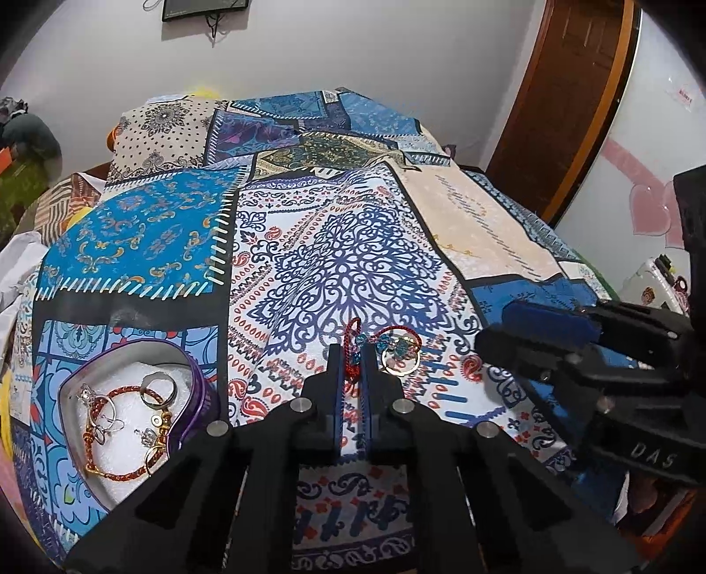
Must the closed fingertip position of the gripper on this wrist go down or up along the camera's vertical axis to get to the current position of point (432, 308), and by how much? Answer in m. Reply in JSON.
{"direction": "up", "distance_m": 0.021}

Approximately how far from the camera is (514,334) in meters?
0.105

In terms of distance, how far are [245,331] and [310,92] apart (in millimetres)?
758

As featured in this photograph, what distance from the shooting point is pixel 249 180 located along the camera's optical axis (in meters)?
0.303

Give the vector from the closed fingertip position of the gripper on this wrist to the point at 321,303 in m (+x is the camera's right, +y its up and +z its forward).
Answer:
(-0.017, 0.025, 0.011)

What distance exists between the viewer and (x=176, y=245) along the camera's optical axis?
19.6 cm

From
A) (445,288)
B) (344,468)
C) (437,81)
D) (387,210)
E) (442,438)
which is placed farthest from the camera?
(437,81)

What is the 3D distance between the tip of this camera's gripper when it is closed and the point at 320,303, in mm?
32

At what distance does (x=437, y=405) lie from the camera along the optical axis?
10.9cm

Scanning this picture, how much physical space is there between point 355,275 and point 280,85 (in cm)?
139.0

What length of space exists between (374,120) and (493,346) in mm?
665

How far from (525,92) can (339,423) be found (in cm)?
227.0

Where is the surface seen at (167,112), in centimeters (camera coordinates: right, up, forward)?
(-37.4, 34.5, 36.5)

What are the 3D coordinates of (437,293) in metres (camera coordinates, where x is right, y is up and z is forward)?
(0.049, -0.005, 0.157)

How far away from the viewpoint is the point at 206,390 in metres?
0.113

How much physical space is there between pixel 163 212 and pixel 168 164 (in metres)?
0.249

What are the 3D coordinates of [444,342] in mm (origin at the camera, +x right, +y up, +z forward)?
(48, -31, 137)

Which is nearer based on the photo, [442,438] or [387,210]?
[442,438]

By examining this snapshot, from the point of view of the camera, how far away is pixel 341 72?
1.102m

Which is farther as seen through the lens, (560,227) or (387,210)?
(560,227)

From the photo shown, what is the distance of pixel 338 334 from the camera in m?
0.130

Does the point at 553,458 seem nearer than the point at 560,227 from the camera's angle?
Yes

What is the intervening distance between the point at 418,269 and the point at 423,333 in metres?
0.046

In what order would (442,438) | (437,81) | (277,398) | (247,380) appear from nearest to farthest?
(442,438), (277,398), (247,380), (437,81)

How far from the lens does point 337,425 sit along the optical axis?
0.241 feet

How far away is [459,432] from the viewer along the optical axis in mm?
67

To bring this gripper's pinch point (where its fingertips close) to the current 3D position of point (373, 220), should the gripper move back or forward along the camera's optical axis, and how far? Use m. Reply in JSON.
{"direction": "forward", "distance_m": 0.061}
